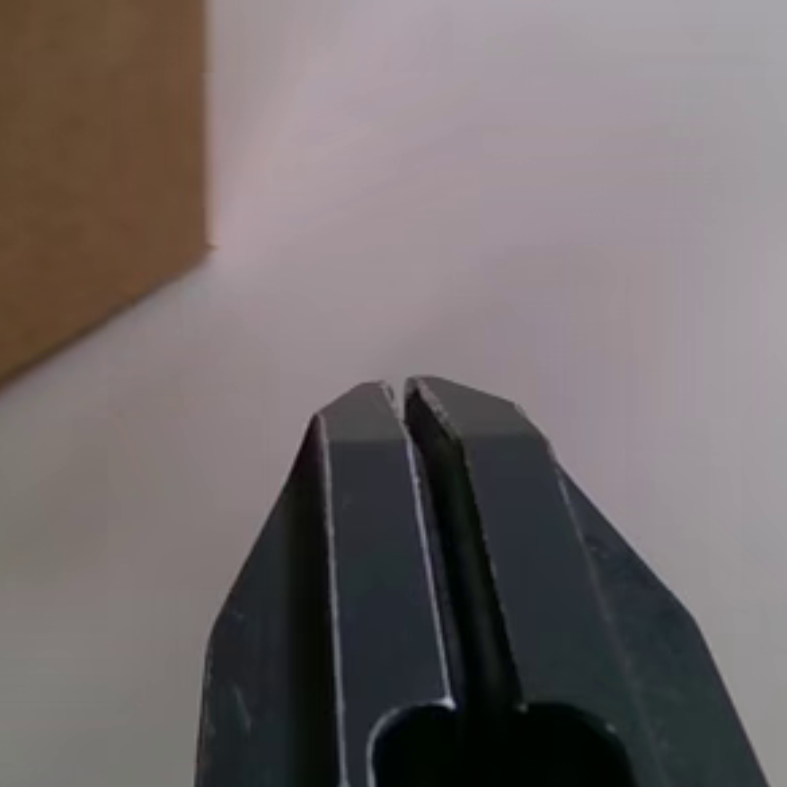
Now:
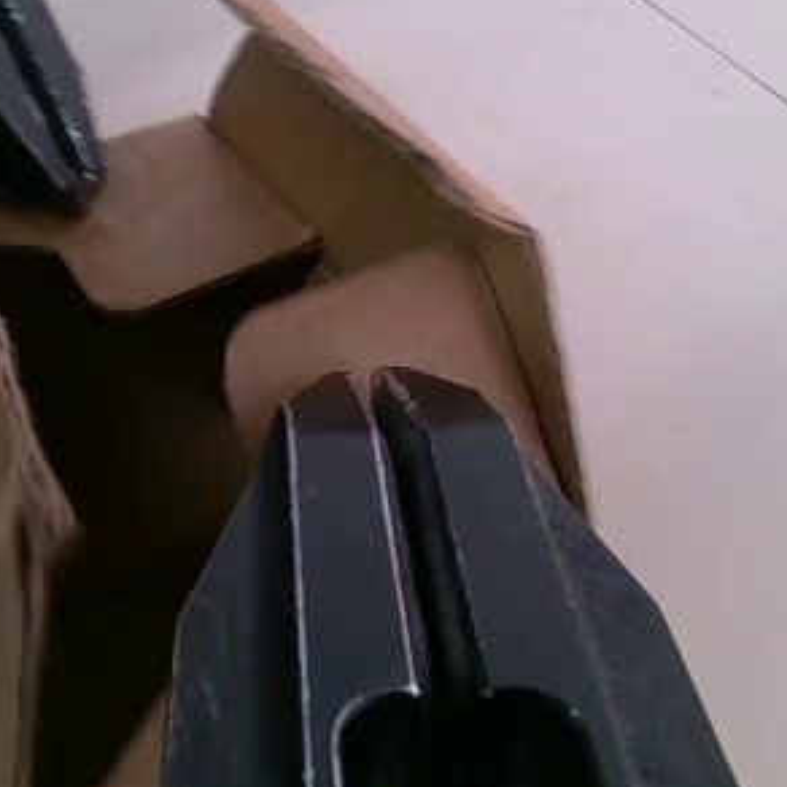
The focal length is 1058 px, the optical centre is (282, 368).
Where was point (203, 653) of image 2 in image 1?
on the gripper
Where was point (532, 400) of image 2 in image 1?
moved
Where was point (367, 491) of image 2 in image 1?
on the gripper
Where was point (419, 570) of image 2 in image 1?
on the gripper
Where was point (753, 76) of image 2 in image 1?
out of view
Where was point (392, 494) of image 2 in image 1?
on the gripper
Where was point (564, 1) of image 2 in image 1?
out of view
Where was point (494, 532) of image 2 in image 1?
on the gripper
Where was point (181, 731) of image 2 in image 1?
on the gripper
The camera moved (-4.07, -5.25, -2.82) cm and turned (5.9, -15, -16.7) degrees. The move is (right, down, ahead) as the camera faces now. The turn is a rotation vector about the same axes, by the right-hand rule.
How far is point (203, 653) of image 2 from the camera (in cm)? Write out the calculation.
Match in image 1: it moves with the camera, so can't triangulate
Depth by eye ≈ 6.4 cm
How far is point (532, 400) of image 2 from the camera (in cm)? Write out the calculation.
Match in image 1: it moved, so can't triangulate
Depth by eye ≈ 11.4 cm
